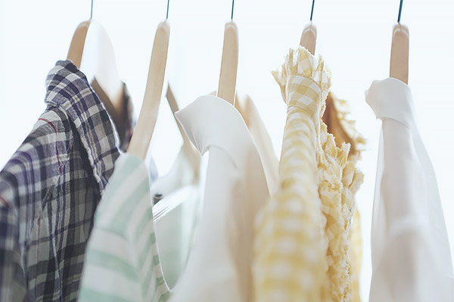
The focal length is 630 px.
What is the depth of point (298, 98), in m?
0.573
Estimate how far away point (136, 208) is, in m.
0.524
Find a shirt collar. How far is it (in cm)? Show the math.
Position in the image: (85, 116)
Edge pixels: (57, 62), (110, 174)
Apparent span = √((110 - 57)² + (174 - 62)²) = 124 px
True span ≈ 12.5 cm
Distance from the camera = focal length · true span / apparent span = 630 · 12.5 / 124 = 63.5 cm
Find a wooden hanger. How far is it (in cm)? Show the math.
Position in the image: (151, 92)
Edge pixels: (138, 156), (166, 21)
Apparent span = √((166 - 138)² + (156 - 21)²) = 138 px
True span ≈ 13.7 cm
Distance from the camera = focal length · true span / apparent span = 630 · 13.7 / 138 = 62.5 cm
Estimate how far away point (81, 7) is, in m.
0.917
